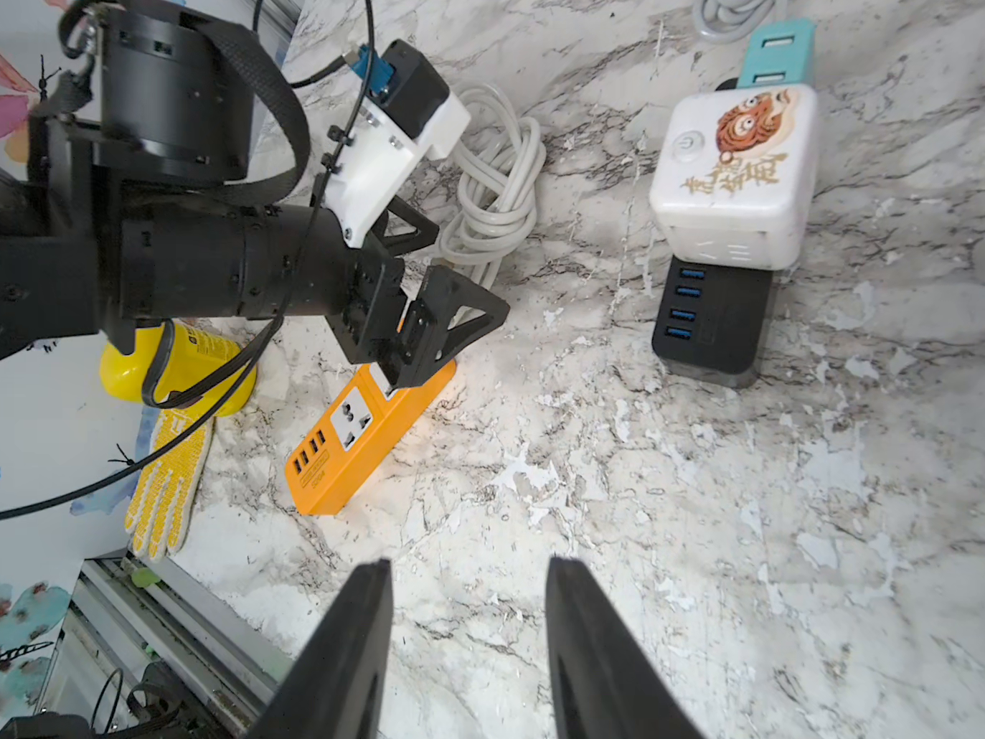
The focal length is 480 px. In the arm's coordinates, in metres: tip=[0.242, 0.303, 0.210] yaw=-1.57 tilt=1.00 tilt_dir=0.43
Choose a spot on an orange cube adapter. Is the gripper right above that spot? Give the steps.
Orange cube adapter: pixel (367, 419)
Where the gripper would land: (669, 564)
Gap right in the picture ~ -0.191 m
Gap up in the picture ~ 0.087 m
Picture right, in the arm's axes = (cos(yaw), sin(yaw)) = (cos(-1.57), sin(-1.57)) = (0.001, -1.000)
Picture up, in the arm's axes = (-sin(yaw), cos(yaw)) = (1.000, 0.001)
Move = gap right * picture right + gap up * picture up = -0.191 * (0.001, -1.000) + 0.087 * (1.000, 0.001) = (0.087, 0.191) m
Goal = tip + move = (0.242, 0.303) + (0.087, 0.191) = (0.329, 0.494) m
Distance to move = sqrt(0.087**2 + 0.191**2) = 0.210 m
Lined up (within 0.02 m)? 0.210 >= 0.02, so no
